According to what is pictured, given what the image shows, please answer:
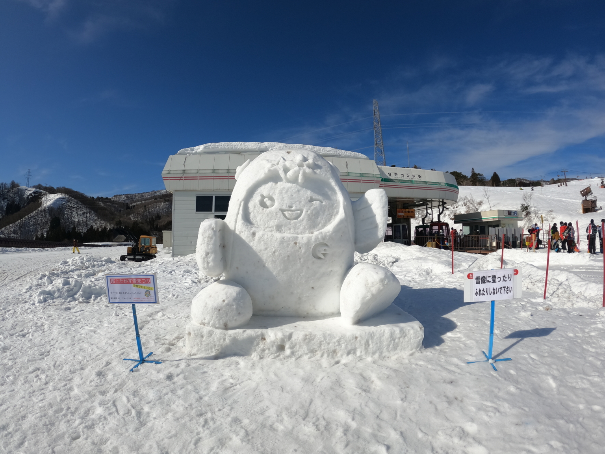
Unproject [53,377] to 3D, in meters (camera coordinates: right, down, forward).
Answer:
(-2.14, 1.29, 2.81)

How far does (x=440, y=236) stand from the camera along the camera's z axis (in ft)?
58.8

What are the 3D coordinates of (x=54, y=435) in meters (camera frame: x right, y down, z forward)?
(-1.56, 1.31, 2.06)

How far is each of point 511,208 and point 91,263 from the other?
4098 centimetres

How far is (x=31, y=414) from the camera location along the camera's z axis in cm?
228

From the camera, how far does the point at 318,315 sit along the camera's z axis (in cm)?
354

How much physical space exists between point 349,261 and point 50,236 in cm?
4607

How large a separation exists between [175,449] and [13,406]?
1416mm

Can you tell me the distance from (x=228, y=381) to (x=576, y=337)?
3.77 m

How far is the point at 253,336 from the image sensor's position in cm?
306

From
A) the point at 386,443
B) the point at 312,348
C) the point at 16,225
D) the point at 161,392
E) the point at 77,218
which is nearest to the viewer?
the point at 386,443

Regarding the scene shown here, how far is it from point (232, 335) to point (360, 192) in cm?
1268

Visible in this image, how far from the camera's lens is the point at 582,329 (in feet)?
12.7

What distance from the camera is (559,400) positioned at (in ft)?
7.93

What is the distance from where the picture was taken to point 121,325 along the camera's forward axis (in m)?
4.17

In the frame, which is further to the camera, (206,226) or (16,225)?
(16,225)

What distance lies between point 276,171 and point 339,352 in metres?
1.88

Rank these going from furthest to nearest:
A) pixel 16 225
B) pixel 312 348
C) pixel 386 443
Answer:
pixel 16 225
pixel 312 348
pixel 386 443

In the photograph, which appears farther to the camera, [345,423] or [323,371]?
[323,371]

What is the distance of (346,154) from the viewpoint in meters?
16.0

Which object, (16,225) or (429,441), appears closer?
(429,441)

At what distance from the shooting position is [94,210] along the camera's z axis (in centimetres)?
6550

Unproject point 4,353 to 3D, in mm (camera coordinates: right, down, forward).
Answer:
(-3027, 1288, 3328)
